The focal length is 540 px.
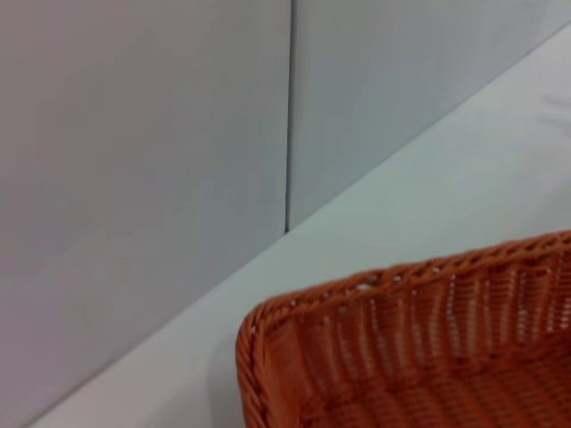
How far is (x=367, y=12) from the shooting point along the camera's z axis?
38.4 cm

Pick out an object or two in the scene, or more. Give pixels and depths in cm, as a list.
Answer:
- orange basket (410,348): 38.1 cm

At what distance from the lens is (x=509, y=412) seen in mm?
368

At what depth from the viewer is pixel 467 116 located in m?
0.612

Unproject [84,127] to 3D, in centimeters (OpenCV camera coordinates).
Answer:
(-9.3, -4.2, 26.2)

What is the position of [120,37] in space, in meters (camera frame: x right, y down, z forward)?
(-0.071, -0.080, 0.245)

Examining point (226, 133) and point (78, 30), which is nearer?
point (78, 30)

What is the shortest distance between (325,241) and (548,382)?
0.659ft

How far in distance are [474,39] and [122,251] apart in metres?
0.402

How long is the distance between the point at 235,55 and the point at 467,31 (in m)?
0.301

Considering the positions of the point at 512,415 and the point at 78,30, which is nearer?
the point at 78,30

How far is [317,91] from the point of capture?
38.9 cm

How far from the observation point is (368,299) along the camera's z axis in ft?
1.155

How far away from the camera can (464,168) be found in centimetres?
55.7

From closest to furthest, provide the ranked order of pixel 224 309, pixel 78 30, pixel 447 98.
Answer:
1. pixel 78 30
2. pixel 224 309
3. pixel 447 98

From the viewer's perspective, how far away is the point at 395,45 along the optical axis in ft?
1.435

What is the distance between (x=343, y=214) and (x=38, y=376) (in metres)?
0.284

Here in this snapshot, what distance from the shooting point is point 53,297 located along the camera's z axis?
12.50 inches
